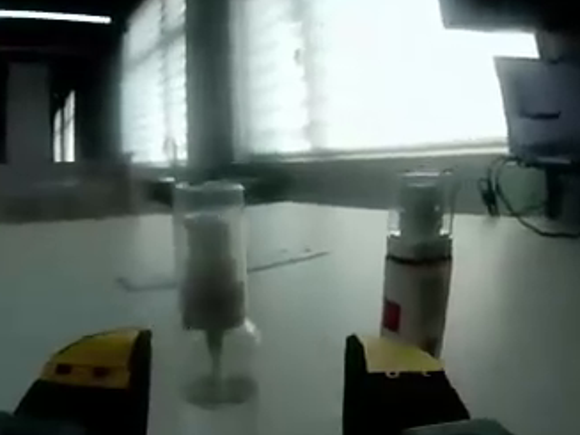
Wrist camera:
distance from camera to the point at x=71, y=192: 94 cm
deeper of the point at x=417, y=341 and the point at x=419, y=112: the point at x=419, y=112
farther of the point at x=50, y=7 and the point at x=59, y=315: the point at x=50, y=7
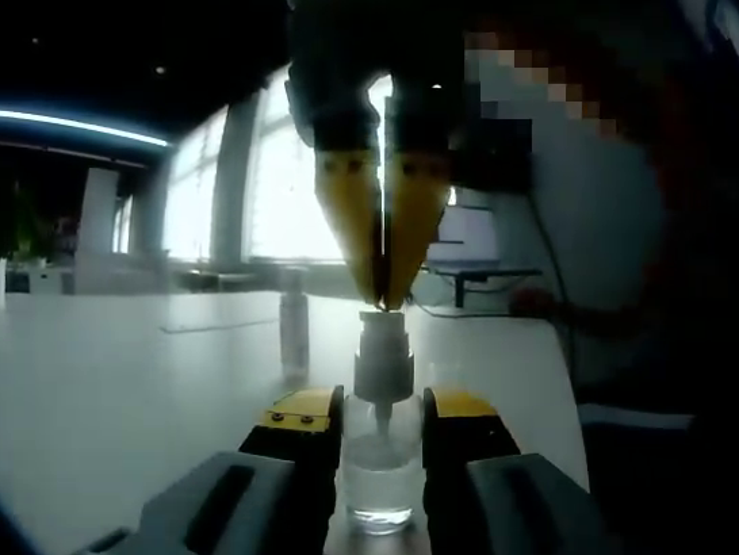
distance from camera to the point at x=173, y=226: 288 cm
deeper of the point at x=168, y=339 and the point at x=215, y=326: the point at x=215, y=326
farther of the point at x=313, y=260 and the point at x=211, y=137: the point at x=211, y=137
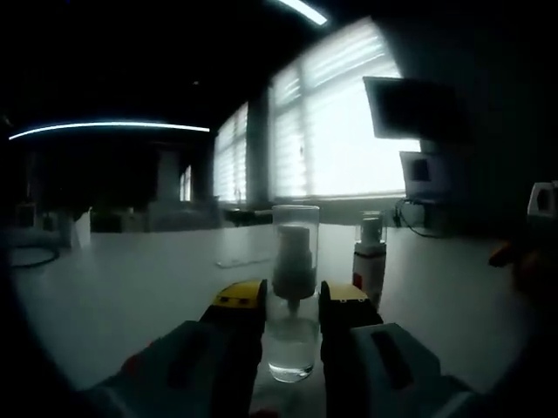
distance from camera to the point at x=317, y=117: 173 cm
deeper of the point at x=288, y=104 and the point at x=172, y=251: the point at x=288, y=104
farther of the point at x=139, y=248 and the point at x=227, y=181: the point at x=227, y=181
